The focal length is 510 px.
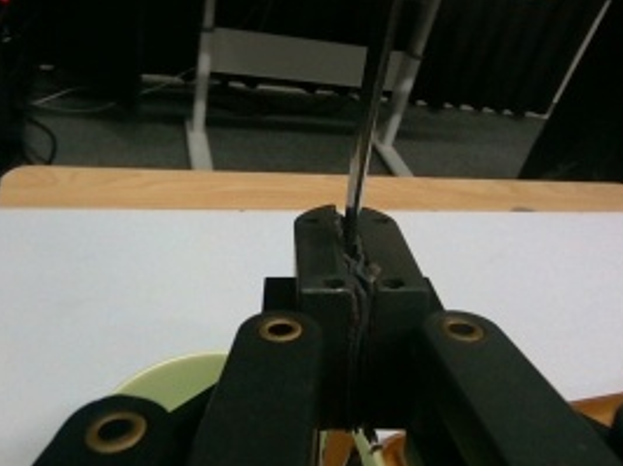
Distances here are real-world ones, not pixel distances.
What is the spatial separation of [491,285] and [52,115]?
1616 mm

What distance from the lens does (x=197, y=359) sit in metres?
0.227

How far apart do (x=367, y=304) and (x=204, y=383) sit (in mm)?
170

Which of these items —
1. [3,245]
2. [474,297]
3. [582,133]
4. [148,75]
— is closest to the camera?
[3,245]

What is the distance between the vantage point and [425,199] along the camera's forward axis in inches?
22.12

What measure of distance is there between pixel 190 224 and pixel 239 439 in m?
0.366

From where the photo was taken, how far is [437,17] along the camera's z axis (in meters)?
2.144

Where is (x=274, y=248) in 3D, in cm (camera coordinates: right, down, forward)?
(-3.0, 1.2, 40.8)

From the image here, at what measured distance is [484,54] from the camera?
232.1cm

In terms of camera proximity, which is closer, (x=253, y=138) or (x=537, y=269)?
(x=537, y=269)

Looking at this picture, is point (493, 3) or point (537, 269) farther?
point (493, 3)

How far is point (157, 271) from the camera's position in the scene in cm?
35.7

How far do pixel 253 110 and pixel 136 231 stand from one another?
1.694 meters

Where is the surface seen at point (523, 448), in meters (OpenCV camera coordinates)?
(0.022, 0.022, 0.052)

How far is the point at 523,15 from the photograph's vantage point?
7.349ft

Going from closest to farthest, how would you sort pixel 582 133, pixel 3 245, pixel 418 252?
pixel 3 245 < pixel 418 252 < pixel 582 133

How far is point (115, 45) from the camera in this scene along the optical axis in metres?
1.585

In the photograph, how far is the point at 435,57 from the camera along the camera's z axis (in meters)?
2.267

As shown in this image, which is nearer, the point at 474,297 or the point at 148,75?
the point at 474,297

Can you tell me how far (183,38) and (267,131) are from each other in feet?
1.454

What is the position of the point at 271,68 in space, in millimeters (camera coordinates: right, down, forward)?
(-137, -561, 1724)

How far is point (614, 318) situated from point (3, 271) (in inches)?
18.79

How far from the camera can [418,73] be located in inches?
90.36
